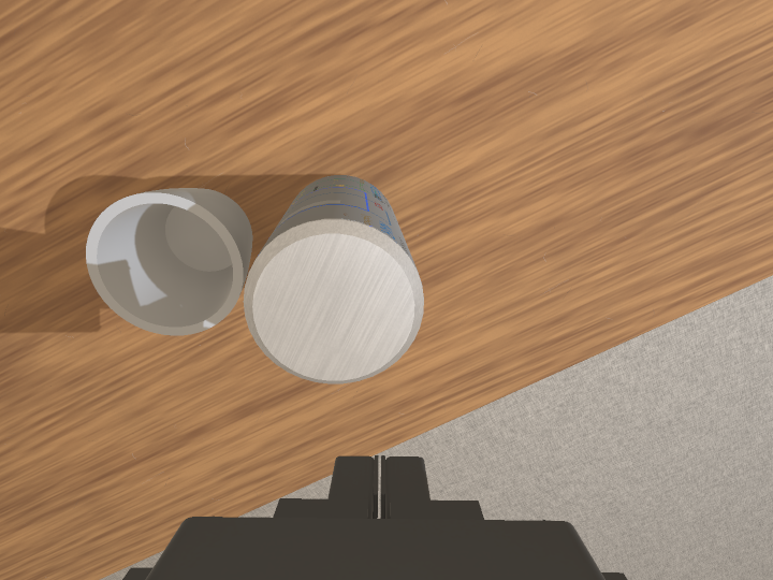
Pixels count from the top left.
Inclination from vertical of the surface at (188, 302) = 7°
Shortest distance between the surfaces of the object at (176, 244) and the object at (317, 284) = 0.5 inches
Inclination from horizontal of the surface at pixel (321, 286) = 0°
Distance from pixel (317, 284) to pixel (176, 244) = 6.0 inches
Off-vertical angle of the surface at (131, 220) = 7°
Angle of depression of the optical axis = 68°
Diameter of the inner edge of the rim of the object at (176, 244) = 2.4 inches
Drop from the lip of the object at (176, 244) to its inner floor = 2.4 inches
